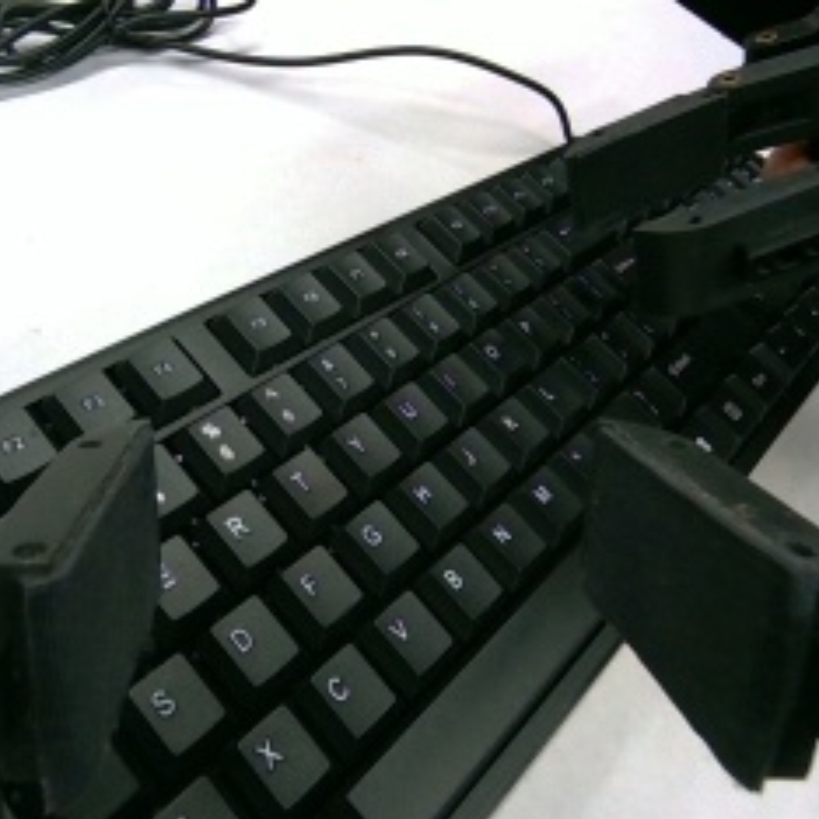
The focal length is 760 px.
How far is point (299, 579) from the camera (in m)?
0.157
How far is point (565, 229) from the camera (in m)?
0.260
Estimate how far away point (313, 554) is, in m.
0.161
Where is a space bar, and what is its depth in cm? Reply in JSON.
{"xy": [400, 796], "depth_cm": 14.1}
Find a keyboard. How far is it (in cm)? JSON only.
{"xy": [369, 397], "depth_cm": 19.3}
